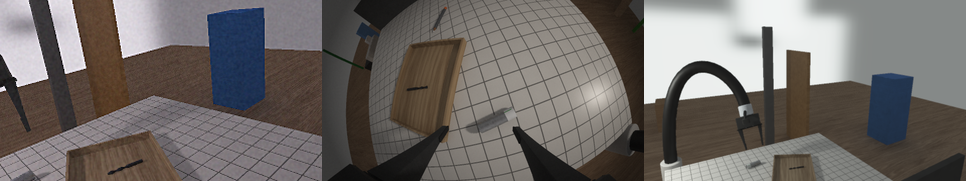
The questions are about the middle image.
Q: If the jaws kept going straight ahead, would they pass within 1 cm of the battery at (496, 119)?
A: nope
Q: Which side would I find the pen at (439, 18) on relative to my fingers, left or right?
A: left
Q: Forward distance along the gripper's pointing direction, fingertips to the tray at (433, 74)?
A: ~5.8 in
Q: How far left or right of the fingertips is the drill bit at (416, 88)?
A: left 6.6 in
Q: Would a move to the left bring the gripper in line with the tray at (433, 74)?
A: yep
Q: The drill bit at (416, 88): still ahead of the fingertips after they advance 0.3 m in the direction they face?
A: nope
